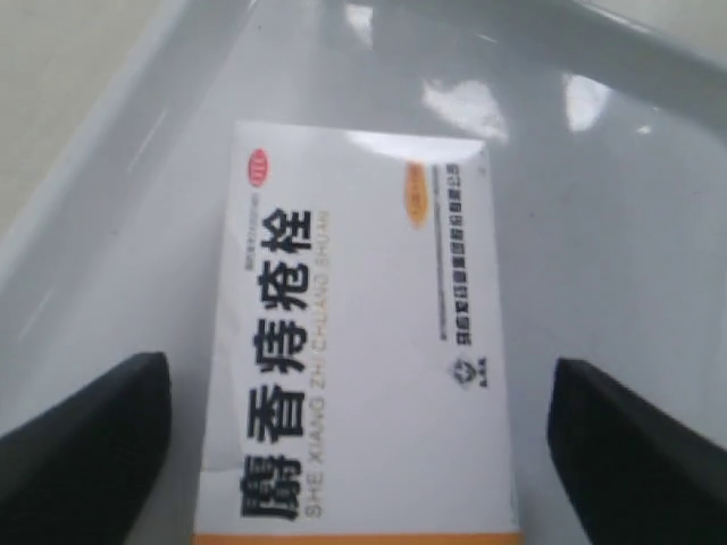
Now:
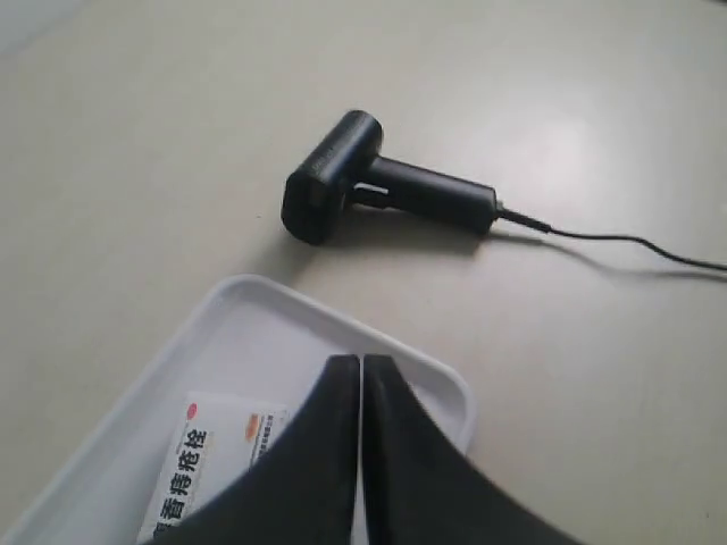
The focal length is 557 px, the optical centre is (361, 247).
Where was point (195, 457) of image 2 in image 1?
[300, 273]
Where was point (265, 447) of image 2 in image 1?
[461, 236]
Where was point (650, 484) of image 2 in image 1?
out of view
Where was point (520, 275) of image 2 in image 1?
out of view
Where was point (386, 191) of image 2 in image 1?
out of view
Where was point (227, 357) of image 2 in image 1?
[276, 70]
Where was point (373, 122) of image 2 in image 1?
out of view
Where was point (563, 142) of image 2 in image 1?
out of view
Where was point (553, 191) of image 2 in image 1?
out of view
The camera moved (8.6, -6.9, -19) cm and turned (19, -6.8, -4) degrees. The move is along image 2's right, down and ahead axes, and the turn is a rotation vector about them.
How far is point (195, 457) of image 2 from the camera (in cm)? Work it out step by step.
Match in image 1: (300, 273)
Lens distortion: small
With the camera's turn undone = (300, 273) rotated by (-19, 6.8, 4) degrees = (356, 465)
Disparity in x = 356 - 195 = 161 px
Pixels from centre = 356 - 361 = -5 px
Depth = (focal length * move right - pixels from centre * move ahead) / disparity = (557 * 8.6 - (-5) * (-19)) / 161 = (4790.2 - 95) / 161 = 4695.2 / 161 = 29.2 cm
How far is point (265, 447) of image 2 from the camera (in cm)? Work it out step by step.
Match in image 1: (461, 236)
Lens distortion: small
With the camera's turn undone = (461, 236) rotated by (-19, 6.8, 4) degrees = (533, 440)
Disparity in x = 533 - 265 = 268 px
Pixels from centre = 533 - 361 = 172 px
Depth = (focal length * move right - pixels from centre * move ahead) / disparity = (557 * 8.6 - 172 * (-19)) / 268 = (4790.2 - (-3268)) / 268 = 8058.2 / 268 = 30.1 cm
